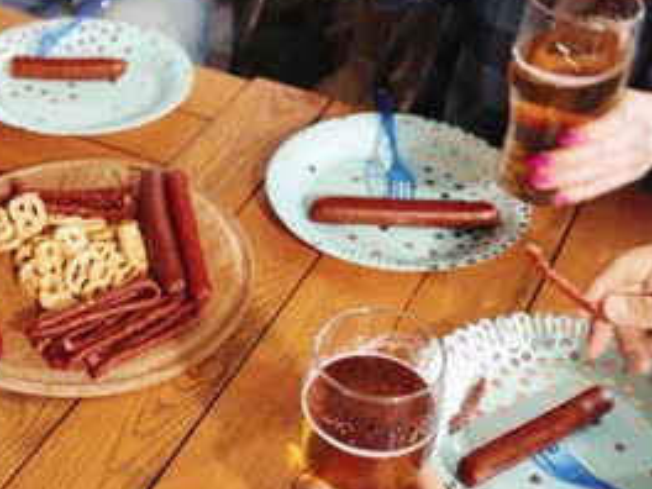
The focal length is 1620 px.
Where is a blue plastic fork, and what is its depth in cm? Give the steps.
Location: (396, 159)
Endpoints: (381, 87), (403, 198)
Size in pixels = sqrt((403 - 381)**2 + (198 - 87)**2) = 113 px
True size ~ 9.5 cm
Depth = focal length * true size / size in pixels = 1620 * 9.5 / 113 = 136.2 cm
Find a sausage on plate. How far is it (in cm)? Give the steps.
Location: (406, 213)
Endpoints: (312, 208), (500, 218)
Size in pixels = sqrt((500 - 312)**2 + (218 - 208)**2) = 188 px
True size ~ 15.0 cm
Depth = focal length * true size / size in pixels = 1620 * 15.0 / 188 = 129.3 cm
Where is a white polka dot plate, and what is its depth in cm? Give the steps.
Location: (433, 174)
Endpoints: (267, 169), (529, 216)
Size in pixels = sqrt((529 - 267)**2 + (216 - 169)**2) = 266 px
True size ~ 22.2 cm
Depth = focal length * true size / size in pixels = 1620 * 22.2 / 266 = 135.2 cm
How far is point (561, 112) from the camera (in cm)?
122.9
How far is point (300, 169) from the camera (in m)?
1.351
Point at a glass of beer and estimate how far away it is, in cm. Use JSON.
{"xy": [566, 67], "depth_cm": 122.1}
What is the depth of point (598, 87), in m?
1.210
